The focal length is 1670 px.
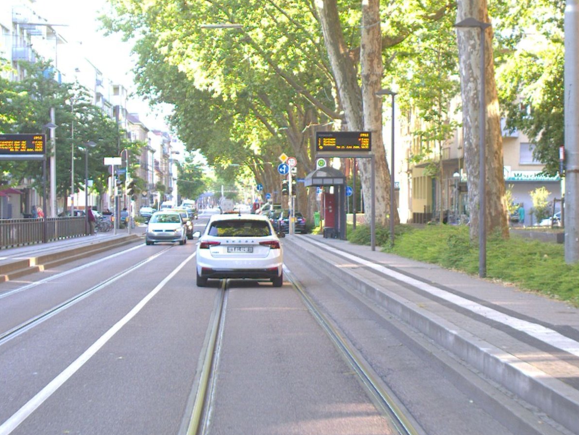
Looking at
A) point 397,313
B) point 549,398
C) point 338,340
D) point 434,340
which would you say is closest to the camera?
point 549,398

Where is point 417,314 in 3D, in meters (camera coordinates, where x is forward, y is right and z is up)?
(20.78, 1.58, -1.19)

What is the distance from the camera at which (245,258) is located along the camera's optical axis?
105 ft

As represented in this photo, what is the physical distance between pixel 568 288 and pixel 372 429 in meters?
12.4

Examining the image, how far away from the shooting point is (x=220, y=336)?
64.8ft

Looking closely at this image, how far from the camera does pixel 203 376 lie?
15232 millimetres

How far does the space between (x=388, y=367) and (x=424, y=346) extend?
4.93 feet

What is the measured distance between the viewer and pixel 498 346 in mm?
14390

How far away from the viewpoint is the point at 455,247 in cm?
3776

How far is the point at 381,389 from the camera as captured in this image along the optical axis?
14.0 meters

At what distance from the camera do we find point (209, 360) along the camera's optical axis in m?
16.8

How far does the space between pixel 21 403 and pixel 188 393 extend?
1.62 meters

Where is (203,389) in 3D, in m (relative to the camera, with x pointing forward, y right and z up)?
(13.90, -0.71, -1.42)

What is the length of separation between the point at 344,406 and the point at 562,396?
236 centimetres

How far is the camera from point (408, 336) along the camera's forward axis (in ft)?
63.4

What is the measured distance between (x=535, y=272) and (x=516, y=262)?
2.67 meters

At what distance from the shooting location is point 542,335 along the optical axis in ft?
50.7

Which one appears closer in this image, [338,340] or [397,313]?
[338,340]

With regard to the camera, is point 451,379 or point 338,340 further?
point 338,340

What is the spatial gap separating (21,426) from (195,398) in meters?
2.21

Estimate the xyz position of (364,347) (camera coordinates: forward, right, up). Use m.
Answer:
(18.44, 0.82, -1.41)

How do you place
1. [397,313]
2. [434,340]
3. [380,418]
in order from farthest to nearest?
[397,313]
[434,340]
[380,418]
